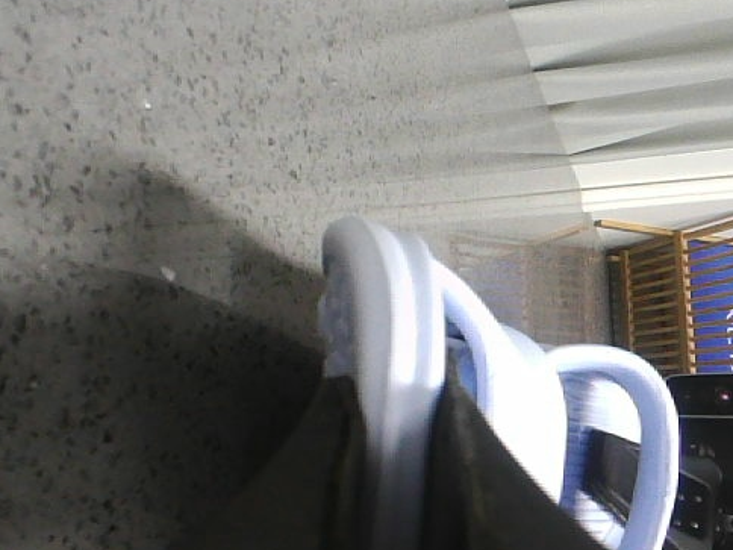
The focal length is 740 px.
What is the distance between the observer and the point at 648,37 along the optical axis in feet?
2.170

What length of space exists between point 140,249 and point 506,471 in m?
0.095

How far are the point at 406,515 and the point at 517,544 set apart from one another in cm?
4.0

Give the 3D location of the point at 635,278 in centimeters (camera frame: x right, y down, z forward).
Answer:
(49.2, 0.6, 134.1)

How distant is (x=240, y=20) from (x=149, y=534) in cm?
12.8

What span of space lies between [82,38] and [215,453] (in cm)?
9.3

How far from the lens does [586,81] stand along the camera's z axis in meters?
0.720

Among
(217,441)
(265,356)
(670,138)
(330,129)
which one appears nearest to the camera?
(217,441)

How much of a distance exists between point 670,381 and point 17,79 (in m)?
0.386

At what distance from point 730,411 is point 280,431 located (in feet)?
0.948

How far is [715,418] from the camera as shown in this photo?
0.395 m

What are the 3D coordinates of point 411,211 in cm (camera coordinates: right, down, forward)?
(2.0, -2.8, 32.5)

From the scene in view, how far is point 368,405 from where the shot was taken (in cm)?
11.2

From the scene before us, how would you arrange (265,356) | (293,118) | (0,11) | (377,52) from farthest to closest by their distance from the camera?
(377,52), (293,118), (265,356), (0,11)

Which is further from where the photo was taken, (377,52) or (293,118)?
(377,52)

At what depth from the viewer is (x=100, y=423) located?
142 mm

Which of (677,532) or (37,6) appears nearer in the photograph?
(37,6)

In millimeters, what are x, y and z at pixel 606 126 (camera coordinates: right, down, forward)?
(273, -169, 833)

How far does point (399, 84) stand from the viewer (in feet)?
1.048

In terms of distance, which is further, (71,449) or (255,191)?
(255,191)

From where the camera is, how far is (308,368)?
221 mm

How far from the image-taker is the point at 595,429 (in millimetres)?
334

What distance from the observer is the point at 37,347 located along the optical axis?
129mm
